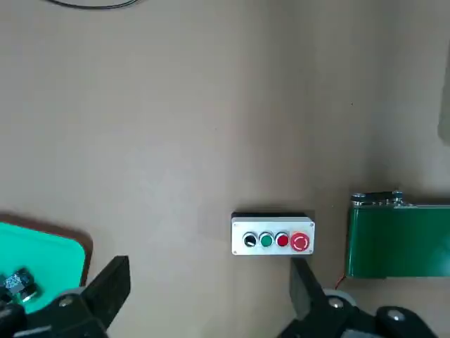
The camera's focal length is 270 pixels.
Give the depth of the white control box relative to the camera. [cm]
55.8
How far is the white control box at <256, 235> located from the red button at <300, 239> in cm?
8.7
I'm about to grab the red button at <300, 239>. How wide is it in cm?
3.8
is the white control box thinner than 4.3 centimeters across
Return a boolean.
False
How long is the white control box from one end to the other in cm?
16.9
